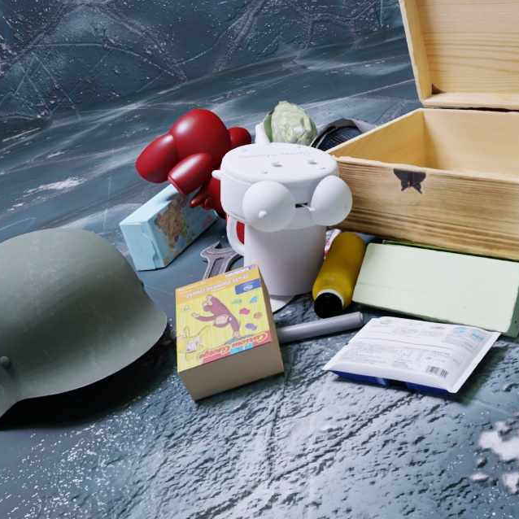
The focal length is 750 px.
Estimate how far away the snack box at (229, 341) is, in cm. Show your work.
Edges: (205, 279), (240, 386)
Actual size ≈ 11.0 cm
Size in the image = √((240 − 205)² + (386 − 279)²) = 113 px
Distance from the camera = focal length × actual size / size in the image = 750 × 11.0 / 113 = 73.0 cm
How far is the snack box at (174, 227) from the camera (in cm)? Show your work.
Edges: (135, 269), (203, 208)
Actual size ≈ 13.4 cm
Size in the image = √((203 − 135)² + (269 − 208)²) = 91 px
Distance from the camera = focal length × actual size / size in the image = 750 × 13.4 / 91 = 110.4 cm
